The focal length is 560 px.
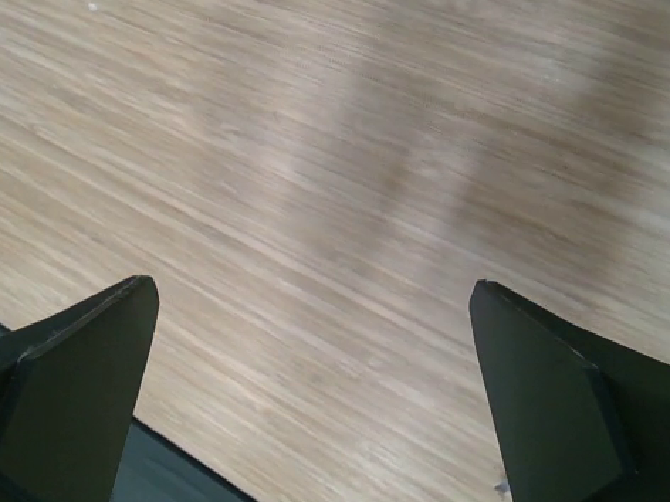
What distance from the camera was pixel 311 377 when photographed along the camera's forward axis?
23.5 centimetres

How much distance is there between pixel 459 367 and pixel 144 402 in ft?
0.56

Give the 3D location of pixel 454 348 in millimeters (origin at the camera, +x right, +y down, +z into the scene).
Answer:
(43, 35, 201)

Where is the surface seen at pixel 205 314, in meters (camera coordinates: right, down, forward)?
(-0.058, 0.028, 0.249)

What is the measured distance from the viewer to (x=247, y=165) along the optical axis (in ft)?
0.70

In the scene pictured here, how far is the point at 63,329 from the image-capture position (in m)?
0.10

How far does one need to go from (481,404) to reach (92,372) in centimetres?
14.2

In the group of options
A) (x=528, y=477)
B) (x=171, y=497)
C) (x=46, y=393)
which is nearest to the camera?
(x=46, y=393)

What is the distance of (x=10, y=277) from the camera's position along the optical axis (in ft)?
1.00

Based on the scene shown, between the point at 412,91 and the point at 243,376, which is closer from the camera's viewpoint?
the point at 412,91

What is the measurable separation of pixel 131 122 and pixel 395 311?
0.445 feet

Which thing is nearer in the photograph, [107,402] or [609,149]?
[107,402]

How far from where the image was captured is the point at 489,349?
0.454ft

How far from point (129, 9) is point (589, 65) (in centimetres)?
17.0

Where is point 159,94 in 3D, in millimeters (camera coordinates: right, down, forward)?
(-71, -64, 221)

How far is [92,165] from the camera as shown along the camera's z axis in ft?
0.82

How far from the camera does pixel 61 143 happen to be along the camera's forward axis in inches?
9.99

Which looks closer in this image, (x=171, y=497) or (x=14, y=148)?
(x=14, y=148)

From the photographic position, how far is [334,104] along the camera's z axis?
190 mm

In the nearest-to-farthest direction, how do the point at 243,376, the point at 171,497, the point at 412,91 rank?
the point at 412,91
the point at 243,376
the point at 171,497

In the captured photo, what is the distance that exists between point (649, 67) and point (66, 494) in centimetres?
17.0

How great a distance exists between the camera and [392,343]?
0.21 metres

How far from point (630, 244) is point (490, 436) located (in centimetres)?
8.7
